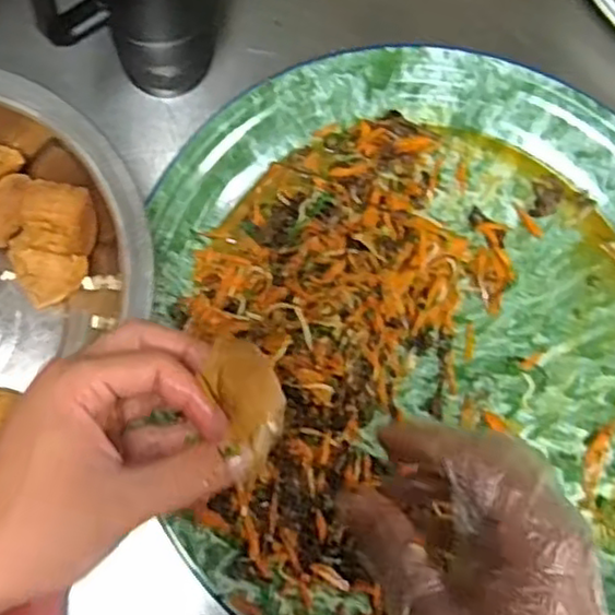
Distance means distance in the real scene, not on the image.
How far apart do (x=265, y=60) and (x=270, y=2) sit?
0.052 meters

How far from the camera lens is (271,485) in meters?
0.490

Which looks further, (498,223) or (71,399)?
(498,223)

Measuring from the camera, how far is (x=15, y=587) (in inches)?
11.00

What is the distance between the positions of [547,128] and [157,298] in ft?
1.119

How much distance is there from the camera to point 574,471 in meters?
0.530

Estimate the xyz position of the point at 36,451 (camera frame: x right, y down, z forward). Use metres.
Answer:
(-0.105, 0.054, 0.286)

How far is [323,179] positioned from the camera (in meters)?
0.558

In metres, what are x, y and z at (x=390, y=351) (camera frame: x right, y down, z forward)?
(0.058, 0.028, 0.522)

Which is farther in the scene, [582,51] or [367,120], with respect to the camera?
[582,51]

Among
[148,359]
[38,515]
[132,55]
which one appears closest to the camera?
[38,515]

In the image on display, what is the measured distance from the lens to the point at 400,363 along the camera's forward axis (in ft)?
1.729

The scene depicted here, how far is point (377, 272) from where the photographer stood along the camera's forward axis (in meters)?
0.495

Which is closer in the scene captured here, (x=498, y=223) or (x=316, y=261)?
(x=316, y=261)

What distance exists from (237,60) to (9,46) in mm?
196

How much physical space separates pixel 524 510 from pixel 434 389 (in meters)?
0.227

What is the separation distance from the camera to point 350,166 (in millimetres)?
565

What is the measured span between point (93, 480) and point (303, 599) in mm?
233

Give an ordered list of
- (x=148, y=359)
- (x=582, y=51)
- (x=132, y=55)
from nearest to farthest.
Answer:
(x=148, y=359) → (x=132, y=55) → (x=582, y=51)

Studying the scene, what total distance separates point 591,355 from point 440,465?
0.280m

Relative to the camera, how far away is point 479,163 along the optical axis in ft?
1.927

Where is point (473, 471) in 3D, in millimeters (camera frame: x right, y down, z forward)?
(68, 65, 318)

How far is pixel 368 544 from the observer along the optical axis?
318mm
